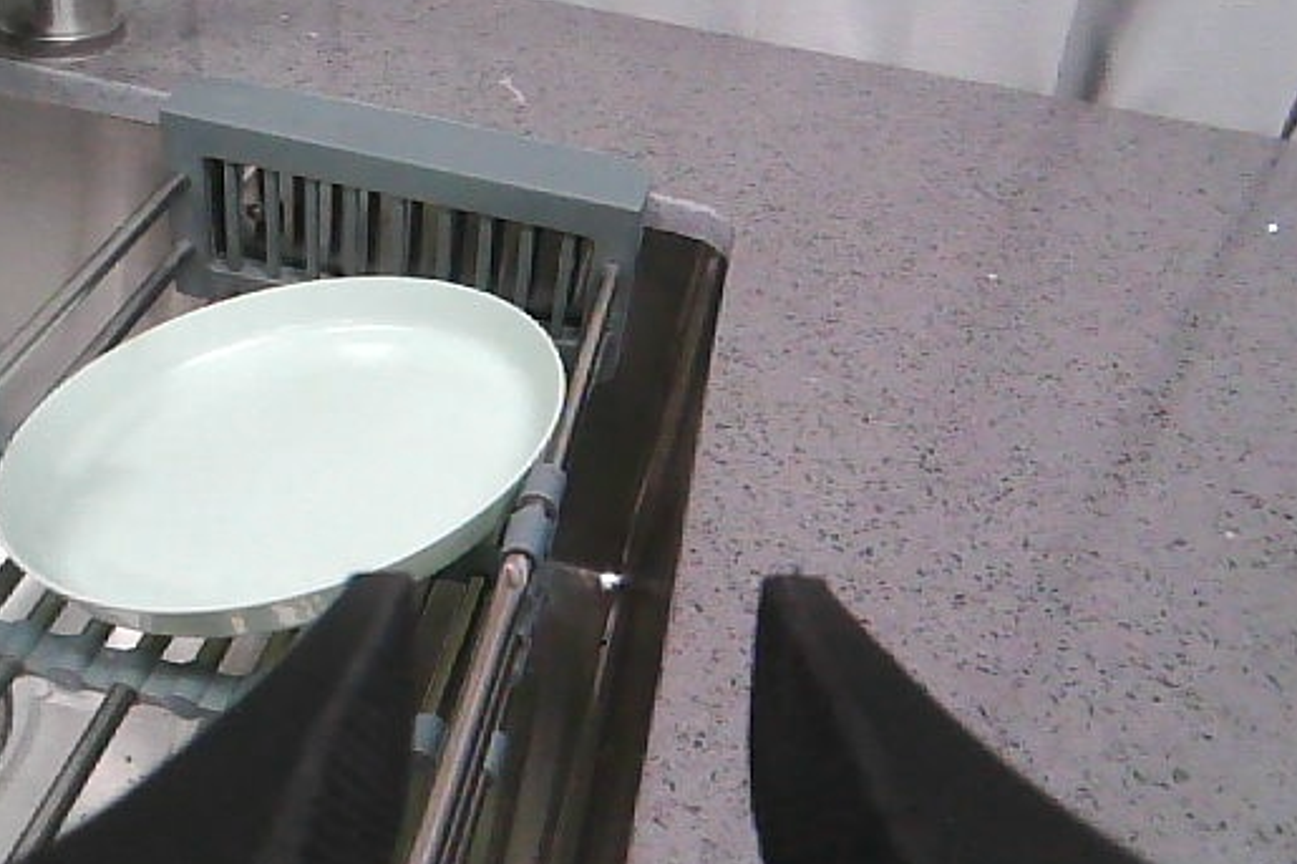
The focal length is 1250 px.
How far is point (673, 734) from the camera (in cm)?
28.8
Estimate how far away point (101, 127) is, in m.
0.513
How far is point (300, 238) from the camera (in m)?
0.510
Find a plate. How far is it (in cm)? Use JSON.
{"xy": [288, 442], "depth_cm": 43.1}
